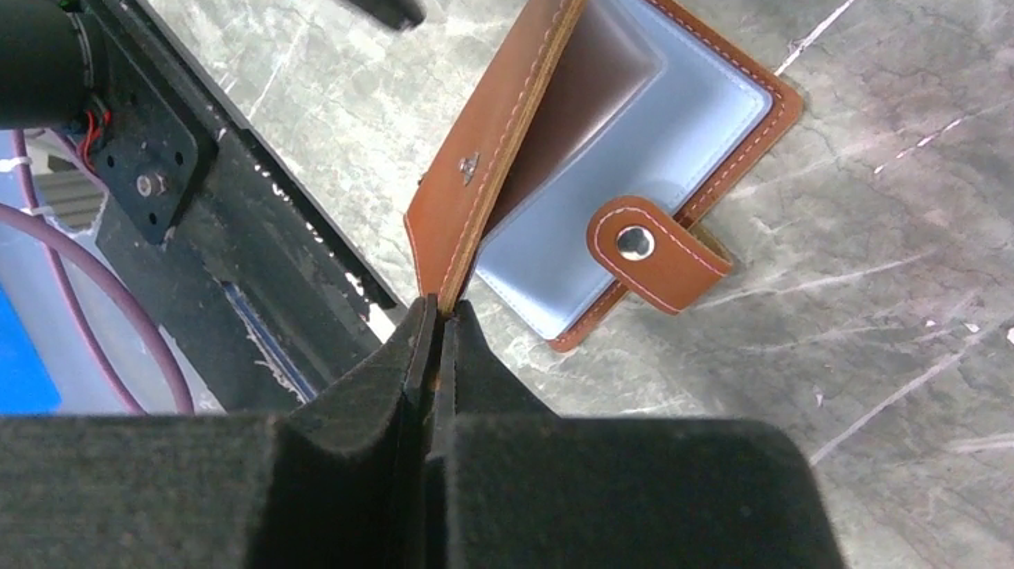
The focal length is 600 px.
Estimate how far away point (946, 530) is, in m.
0.154
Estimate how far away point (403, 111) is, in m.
0.216
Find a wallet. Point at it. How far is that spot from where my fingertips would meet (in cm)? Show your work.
Where the fingertips would meet: at (441, 309), depth ≈ 14.9 cm
Wallet: at (624, 115), depth ≈ 14.6 cm
Ahead = object depth − fingertip depth = 14.6 − 14.9 = -0.3 cm
Right of the fingertips ≈ 4.4 cm
Down from the fingertips ≈ -4.7 cm
Distance = √(ahead² + right² + down²) = √((-0.3)² + 4.4² + (-4.7)²) = 6.4 cm
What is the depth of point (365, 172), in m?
0.231
